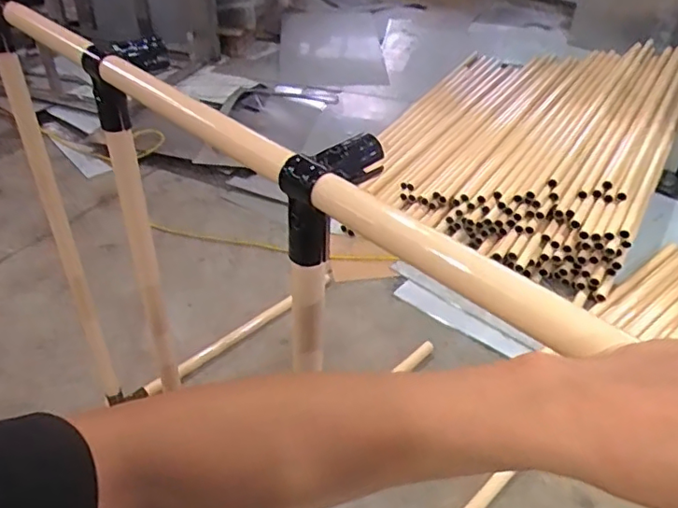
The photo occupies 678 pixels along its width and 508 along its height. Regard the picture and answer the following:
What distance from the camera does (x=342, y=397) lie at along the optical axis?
0.295 metres

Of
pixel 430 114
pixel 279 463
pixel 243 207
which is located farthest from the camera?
pixel 430 114

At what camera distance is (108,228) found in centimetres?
169.9

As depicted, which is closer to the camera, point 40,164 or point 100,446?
point 100,446

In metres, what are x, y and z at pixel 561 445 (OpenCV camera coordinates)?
(0.095, 0.082, 0.250)

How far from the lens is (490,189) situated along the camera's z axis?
5.485ft

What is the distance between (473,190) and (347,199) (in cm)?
138.0

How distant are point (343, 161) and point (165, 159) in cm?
169.5

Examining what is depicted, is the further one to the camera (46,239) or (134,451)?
(46,239)

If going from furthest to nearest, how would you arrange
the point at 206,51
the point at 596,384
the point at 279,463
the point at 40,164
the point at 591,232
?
1. the point at 206,51
2. the point at 591,232
3. the point at 40,164
4. the point at 279,463
5. the point at 596,384

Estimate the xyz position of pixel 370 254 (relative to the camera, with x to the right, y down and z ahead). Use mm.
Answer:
(87, 1, 1626)

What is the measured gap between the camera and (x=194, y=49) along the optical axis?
8.307 ft

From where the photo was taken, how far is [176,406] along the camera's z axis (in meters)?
0.320

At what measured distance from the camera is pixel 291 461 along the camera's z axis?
0.940ft

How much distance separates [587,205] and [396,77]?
1.232m

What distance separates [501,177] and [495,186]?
47mm

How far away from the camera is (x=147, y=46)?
2.015 feet

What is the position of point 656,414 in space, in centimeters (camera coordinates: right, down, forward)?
(13.1, 6.6, 24.2)

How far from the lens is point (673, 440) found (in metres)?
0.236

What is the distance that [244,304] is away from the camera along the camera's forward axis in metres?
1.537

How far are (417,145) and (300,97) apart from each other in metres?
0.520

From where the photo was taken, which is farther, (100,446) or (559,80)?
(559,80)

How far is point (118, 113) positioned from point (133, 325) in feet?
2.979
